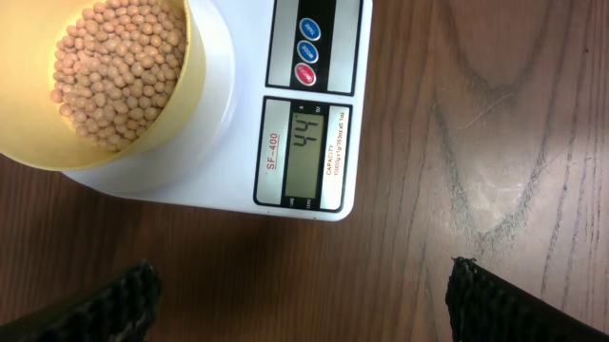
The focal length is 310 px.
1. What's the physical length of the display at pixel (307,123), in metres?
0.052 m.
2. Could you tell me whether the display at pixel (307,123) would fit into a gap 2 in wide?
Yes.
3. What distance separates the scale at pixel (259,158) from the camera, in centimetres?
Estimated at 19.5 cm.
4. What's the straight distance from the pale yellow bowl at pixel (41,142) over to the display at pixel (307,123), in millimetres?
Just about 143 mm.
